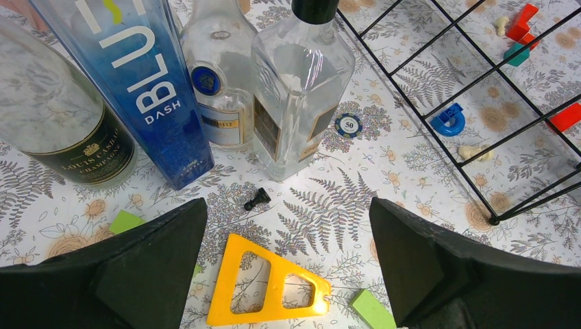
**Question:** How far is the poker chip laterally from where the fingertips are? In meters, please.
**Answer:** Right: 0.083 meters.

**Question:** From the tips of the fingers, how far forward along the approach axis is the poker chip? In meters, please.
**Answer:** 0.240 meters.

